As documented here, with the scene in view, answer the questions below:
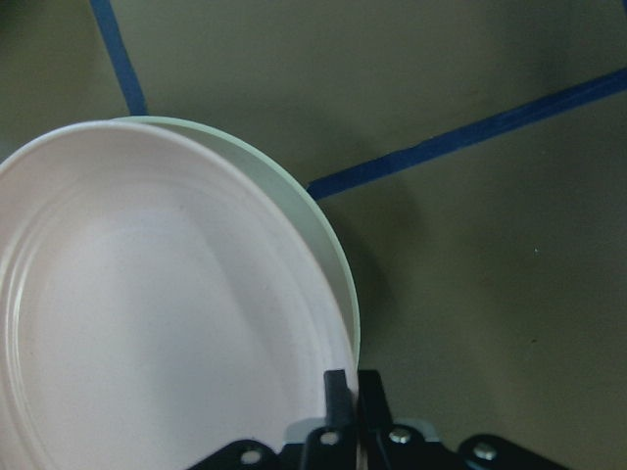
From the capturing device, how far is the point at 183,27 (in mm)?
231

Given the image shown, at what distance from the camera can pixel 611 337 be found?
0.746ft

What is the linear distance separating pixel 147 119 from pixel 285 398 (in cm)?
13.4

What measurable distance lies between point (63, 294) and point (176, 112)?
0.106m

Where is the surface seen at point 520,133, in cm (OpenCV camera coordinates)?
(10.0, -5.0, 22.2)

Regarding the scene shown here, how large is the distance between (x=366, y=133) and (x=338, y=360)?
11.8cm

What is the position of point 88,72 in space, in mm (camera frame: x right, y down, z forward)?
(-119, -86, 237)

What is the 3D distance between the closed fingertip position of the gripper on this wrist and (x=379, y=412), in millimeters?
33

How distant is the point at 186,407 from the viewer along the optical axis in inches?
8.32

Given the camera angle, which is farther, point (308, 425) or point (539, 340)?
point (539, 340)

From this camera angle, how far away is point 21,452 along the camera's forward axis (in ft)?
0.718

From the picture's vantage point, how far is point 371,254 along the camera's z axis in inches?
9.15

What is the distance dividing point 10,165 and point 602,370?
0.290 meters

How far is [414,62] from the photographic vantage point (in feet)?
0.731

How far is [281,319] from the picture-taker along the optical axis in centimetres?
17.9

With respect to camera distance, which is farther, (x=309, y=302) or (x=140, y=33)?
(x=140, y=33)

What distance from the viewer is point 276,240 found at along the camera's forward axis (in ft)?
0.549

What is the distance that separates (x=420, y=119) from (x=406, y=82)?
20 mm

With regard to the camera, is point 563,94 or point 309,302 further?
point 563,94

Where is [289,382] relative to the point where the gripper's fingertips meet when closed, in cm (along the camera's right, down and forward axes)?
(-2.3, 0.3, 2.8)

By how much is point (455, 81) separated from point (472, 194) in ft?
0.183

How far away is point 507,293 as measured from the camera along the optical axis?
9.02 inches

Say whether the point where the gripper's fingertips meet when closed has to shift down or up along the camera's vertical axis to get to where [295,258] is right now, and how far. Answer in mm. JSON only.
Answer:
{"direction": "up", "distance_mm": 49}

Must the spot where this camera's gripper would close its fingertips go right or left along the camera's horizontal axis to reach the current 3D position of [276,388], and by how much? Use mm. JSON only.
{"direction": "left", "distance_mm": 29}

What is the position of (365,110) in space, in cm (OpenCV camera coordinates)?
(2.5, -6.3, 22.7)
